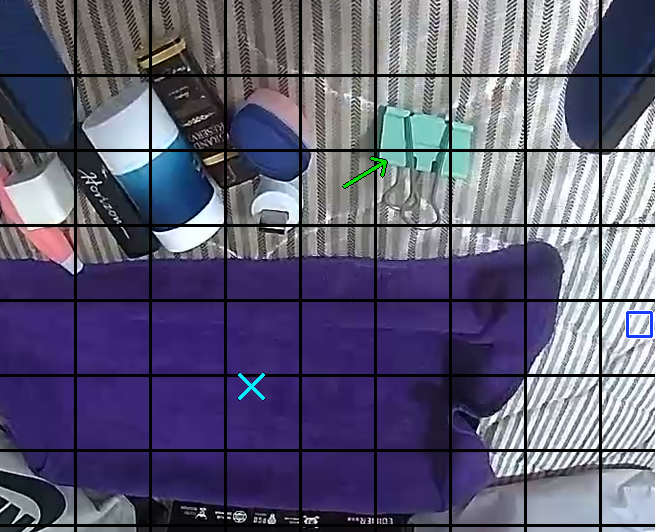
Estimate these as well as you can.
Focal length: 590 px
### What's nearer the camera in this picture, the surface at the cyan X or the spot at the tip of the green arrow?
spot at the tip of the green arrow

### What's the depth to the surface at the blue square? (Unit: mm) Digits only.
335

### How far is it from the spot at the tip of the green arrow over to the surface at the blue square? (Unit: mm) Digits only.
204

